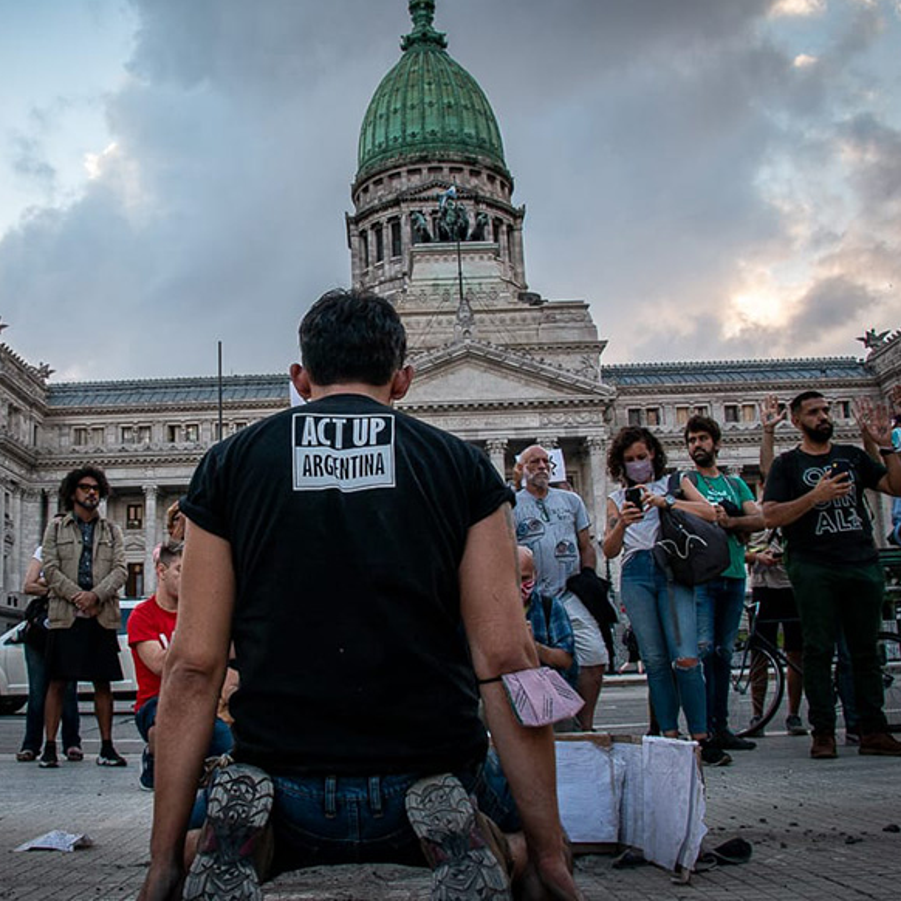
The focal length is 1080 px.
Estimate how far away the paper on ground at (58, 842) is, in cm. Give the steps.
Edge pixels: (18, 845), (91, 845)
Actual size: about 32.9 cm
Apparent size = 91 - 18 = 73 px
Distance = focal length * actual size / apparent size = 1080 * 32.9 / 73 = 486.7 cm
